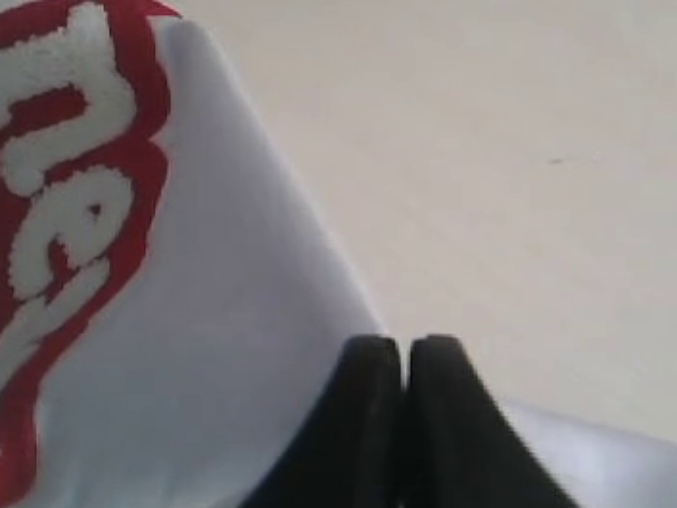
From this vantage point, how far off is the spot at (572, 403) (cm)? 40.5 centimeters from the camera.
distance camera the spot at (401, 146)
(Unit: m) The camera is 0.414 meters from the spot at (401, 146).
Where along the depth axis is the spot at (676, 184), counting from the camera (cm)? The spot at (676, 184) sits about 43.4 centimeters away.
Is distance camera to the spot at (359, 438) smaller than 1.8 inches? no
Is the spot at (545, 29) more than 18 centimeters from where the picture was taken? yes
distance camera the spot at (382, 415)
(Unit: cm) Somewhere near 9.7 centimeters.
